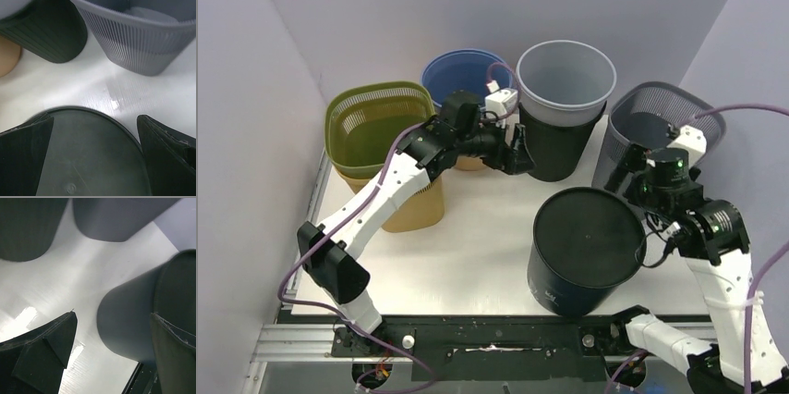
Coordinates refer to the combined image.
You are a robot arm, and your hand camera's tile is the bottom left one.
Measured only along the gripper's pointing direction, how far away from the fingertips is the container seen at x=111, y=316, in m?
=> Around 0.116 m.
